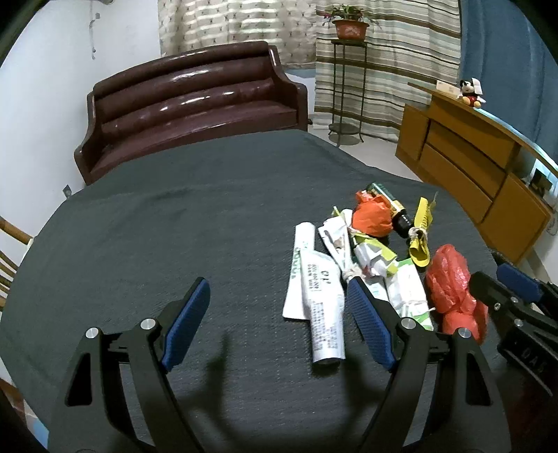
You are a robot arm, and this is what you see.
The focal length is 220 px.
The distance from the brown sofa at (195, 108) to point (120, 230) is 176.1 cm.
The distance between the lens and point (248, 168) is 35.9 cm.
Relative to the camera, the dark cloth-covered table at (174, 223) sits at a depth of 23.9 cm.
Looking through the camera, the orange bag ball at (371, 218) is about 19.1 cm away.
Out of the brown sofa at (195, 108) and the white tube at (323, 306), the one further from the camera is the brown sofa.
